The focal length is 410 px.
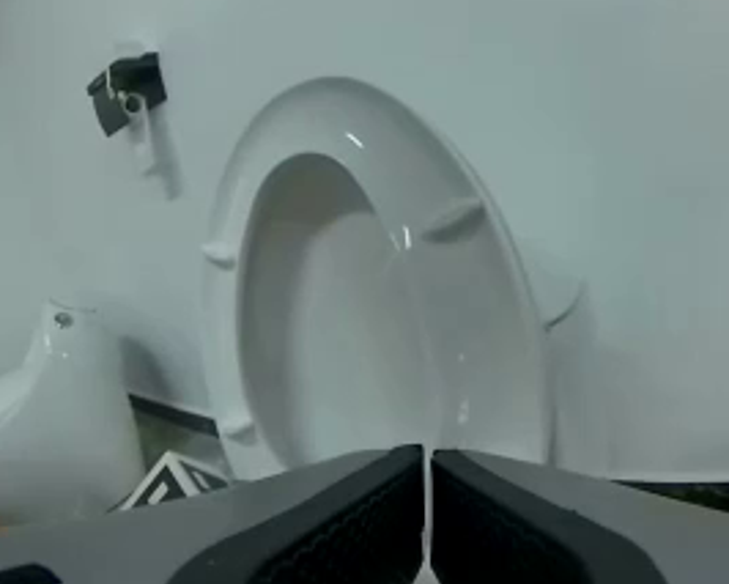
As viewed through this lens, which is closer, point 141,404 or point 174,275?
point 174,275

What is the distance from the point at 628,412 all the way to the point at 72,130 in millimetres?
1605

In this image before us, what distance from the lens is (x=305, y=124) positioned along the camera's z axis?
33.2 centimetres

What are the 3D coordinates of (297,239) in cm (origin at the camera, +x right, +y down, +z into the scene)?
(-6.5, -4.9, 39.6)

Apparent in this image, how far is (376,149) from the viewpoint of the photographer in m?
0.30

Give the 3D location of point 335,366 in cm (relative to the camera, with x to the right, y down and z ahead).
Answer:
(-2.9, 7.3, 41.4)

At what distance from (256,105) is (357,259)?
514 mm

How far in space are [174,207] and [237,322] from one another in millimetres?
683

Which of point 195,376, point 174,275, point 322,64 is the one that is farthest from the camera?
point 195,376

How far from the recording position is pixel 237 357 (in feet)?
1.44

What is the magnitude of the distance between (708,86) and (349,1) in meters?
0.52

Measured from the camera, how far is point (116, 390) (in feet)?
3.82

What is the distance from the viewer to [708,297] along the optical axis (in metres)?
0.46

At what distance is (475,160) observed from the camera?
0.56 m

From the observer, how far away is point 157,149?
3.046 ft

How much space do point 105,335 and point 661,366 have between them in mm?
1390

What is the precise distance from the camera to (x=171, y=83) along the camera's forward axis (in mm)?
820

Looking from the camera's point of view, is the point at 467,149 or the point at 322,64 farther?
the point at 322,64

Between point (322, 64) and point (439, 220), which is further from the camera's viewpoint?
point (322, 64)

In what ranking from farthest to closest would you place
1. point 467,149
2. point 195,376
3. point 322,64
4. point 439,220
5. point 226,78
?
point 195,376
point 226,78
point 322,64
point 467,149
point 439,220

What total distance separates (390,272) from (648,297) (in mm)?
409

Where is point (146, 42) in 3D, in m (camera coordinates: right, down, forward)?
(-0.515, -0.549, 0.814)

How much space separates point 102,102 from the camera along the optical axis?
2.694 feet
